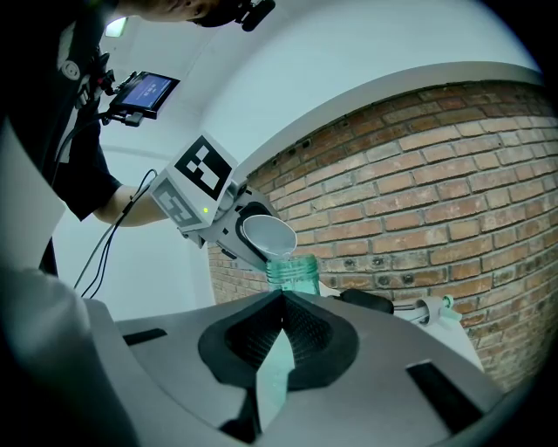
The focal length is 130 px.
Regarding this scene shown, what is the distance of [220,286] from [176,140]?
1.737 metres

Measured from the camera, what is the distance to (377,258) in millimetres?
355

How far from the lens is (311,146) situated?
50.6cm

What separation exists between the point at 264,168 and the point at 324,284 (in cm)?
64.2

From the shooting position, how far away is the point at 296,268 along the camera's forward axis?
0.139 metres

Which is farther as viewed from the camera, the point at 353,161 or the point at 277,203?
the point at 277,203

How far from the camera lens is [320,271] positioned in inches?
18.78

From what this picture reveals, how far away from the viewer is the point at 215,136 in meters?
0.877

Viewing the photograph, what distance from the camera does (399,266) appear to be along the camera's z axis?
0.308 metres

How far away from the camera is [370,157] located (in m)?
0.365

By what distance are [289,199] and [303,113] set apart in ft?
1.121

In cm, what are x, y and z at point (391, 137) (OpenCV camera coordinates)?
(35.4, -29.2, 31.0)

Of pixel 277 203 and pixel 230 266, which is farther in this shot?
pixel 230 266

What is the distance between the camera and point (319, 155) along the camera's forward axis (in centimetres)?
48.4

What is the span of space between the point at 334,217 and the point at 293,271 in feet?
1.187

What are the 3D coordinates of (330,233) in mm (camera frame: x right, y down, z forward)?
(167, 26, 456)

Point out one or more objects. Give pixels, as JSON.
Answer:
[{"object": "green glass jar", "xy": [292, 272]}, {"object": "white paper cup", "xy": [268, 235]}]

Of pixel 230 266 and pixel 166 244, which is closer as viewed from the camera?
pixel 230 266
